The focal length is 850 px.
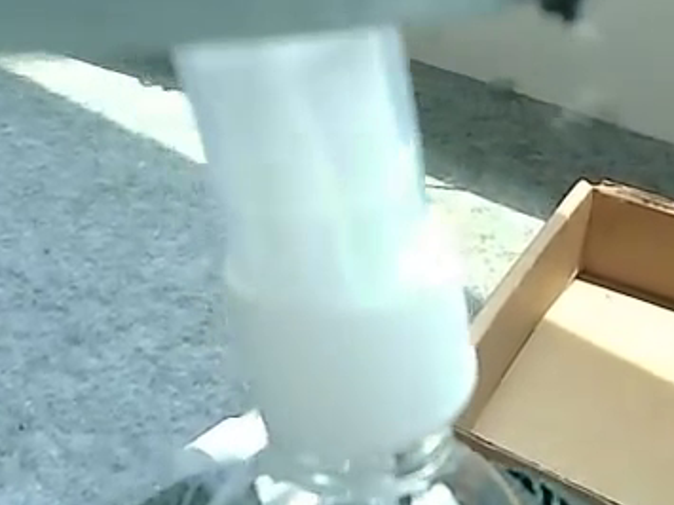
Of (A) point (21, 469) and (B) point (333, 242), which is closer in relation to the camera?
(B) point (333, 242)

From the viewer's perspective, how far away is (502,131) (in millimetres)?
455

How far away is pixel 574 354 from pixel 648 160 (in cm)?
17.0

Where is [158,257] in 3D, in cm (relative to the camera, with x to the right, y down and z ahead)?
(-7.2, 0.2, 35.2)

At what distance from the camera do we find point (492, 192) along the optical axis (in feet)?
1.324

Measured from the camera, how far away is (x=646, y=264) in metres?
0.333

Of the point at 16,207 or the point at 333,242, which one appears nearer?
the point at 333,242

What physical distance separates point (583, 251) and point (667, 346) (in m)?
0.053

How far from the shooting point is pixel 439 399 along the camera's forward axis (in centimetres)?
9.3

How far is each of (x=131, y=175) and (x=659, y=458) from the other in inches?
10.26

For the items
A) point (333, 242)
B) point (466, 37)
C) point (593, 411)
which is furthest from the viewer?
point (466, 37)

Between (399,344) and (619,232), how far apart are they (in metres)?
0.269

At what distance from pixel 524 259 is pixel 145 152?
210 millimetres

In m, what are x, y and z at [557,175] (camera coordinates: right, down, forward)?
(0.108, -0.038, 0.418)

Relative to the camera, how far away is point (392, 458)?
0.094 meters

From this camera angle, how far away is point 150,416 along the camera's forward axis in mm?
279

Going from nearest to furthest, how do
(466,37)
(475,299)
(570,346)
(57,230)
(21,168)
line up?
(570,346)
(475,299)
(57,230)
(21,168)
(466,37)

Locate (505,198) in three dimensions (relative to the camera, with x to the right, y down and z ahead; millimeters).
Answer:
(79, -25, 399)

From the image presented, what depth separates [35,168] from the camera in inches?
15.96

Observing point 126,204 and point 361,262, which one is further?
point 126,204

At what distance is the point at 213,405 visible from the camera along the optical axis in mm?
284

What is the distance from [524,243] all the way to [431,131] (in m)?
0.107

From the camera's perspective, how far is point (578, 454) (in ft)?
0.878
